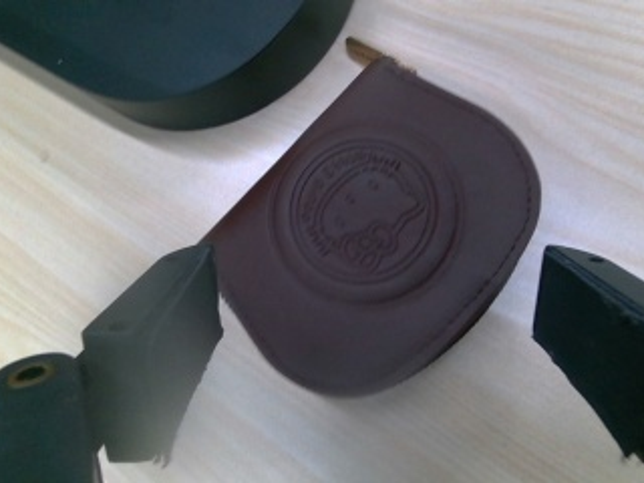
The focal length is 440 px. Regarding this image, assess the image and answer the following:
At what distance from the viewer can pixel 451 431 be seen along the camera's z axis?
148 millimetres

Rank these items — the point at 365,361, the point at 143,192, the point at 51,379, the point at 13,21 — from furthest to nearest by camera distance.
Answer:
the point at 13,21 > the point at 143,192 > the point at 365,361 > the point at 51,379

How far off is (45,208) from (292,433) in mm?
158

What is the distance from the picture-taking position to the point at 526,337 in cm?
14.8

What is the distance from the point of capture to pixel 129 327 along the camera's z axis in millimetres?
69

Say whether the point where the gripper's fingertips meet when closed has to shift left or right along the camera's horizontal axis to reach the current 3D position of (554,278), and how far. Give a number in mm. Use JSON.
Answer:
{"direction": "right", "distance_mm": 35}

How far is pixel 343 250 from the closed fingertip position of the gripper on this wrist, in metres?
0.030

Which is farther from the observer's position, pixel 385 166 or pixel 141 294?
pixel 385 166

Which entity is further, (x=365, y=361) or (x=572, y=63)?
(x=572, y=63)

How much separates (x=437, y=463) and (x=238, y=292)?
0.294 feet

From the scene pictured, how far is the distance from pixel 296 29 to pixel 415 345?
0.402 feet

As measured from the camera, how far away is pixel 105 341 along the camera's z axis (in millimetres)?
67

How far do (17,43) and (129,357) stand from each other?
9.48 inches

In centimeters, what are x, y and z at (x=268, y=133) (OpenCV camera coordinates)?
(-2.3, -4.6, 18.8)

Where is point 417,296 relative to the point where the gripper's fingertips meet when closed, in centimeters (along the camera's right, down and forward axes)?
(1.7, 1.1, 2.1)

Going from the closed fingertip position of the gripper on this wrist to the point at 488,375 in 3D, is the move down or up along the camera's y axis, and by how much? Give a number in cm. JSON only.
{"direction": "down", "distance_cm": 4.0}

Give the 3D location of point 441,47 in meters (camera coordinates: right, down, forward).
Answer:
(0.049, -0.079, 0.175)

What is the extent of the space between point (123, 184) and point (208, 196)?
4.4cm

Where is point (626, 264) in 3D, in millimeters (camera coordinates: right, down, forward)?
(103, 8, 143)

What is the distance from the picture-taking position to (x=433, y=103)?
144 millimetres

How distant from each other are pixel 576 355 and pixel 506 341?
6.8cm

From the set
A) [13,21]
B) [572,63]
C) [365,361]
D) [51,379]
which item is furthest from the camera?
[13,21]

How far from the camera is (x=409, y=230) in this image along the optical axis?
13.8cm

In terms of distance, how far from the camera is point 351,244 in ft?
0.465

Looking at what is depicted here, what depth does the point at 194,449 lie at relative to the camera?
0.171 metres

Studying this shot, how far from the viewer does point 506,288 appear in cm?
15.2

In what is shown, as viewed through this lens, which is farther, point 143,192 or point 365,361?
point 143,192
